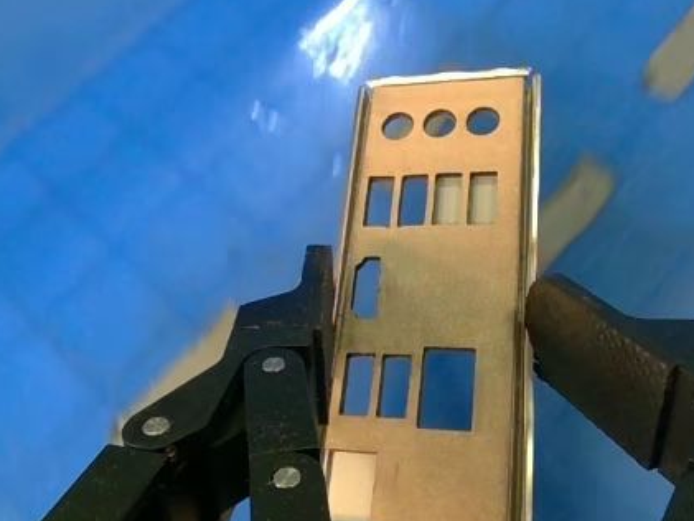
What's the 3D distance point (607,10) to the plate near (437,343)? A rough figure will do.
16 cm
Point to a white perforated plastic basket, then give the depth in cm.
I can't see the white perforated plastic basket here.
